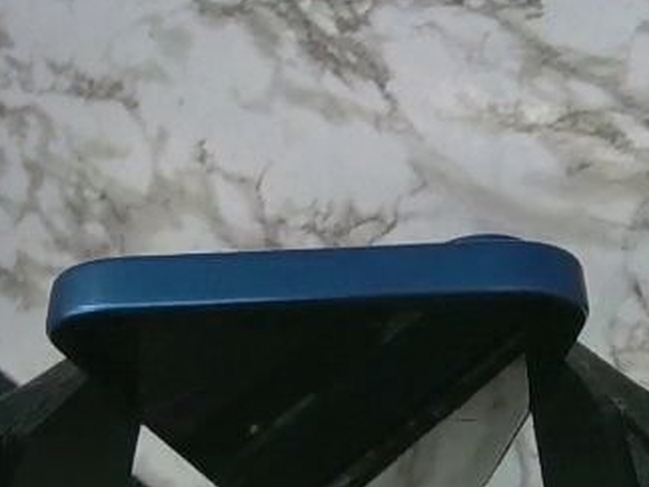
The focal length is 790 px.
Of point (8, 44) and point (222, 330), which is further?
point (8, 44)

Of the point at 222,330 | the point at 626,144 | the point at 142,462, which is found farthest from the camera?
the point at 142,462

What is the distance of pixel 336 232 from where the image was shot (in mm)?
443

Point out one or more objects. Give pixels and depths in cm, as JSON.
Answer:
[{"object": "phone", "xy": [316, 304], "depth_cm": 9.9}]

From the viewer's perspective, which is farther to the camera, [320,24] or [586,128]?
[320,24]

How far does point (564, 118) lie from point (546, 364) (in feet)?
0.90

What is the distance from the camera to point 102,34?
548 millimetres

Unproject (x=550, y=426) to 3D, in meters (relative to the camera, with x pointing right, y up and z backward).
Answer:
(0.036, -0.029, -0.124)

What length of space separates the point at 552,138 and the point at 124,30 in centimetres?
30.6

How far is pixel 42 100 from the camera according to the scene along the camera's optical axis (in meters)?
0.58

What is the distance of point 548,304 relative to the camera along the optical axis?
100 mm

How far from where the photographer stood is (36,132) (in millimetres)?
582

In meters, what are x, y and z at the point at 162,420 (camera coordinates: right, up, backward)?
(-0.029, -0.032, -0.146)

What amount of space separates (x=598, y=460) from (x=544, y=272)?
0.03 meters

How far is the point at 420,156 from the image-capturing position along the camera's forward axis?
1.366ft

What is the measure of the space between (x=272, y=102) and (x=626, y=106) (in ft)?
0.67

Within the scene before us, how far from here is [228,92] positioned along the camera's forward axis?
0.49 m

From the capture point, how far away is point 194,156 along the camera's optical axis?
1.643ft
